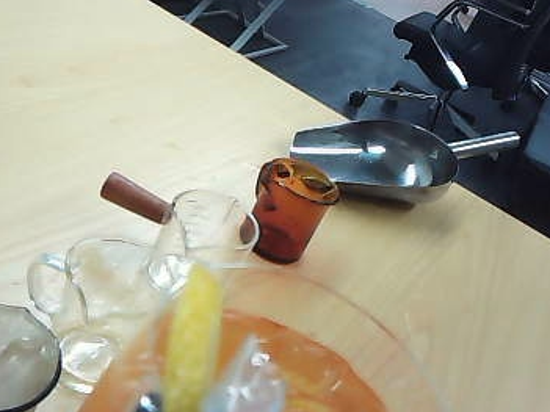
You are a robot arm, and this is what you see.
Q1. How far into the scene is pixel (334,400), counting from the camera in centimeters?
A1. About 15.8 centimeters

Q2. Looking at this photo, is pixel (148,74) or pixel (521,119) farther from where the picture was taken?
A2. Pixel (521,119)

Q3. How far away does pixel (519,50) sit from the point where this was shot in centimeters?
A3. About 303.4 centimeters

